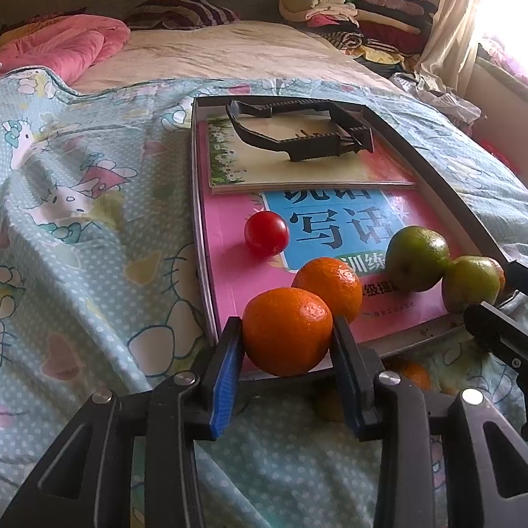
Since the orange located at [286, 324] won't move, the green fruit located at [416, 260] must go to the left in the image to meet it.
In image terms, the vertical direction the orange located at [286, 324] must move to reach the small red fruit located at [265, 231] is up.
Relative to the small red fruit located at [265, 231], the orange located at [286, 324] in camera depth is closer.
